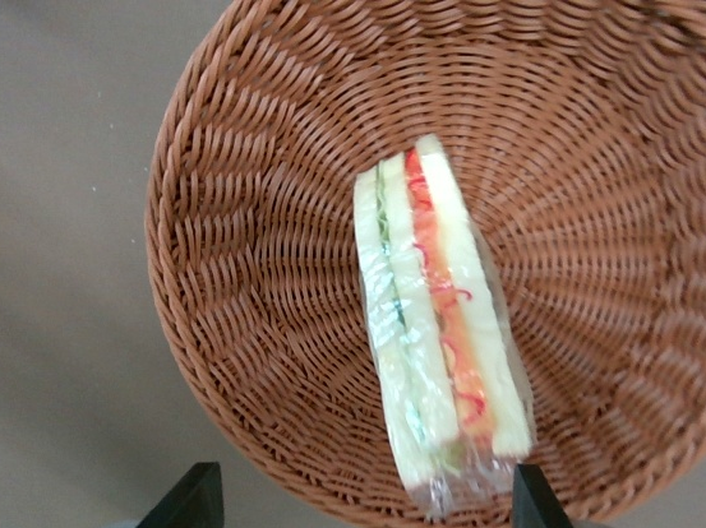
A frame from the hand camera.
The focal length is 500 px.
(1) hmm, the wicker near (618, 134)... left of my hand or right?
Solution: right
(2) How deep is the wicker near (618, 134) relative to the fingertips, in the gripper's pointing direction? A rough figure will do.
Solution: 10 cm
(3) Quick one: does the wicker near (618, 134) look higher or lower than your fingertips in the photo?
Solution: higher
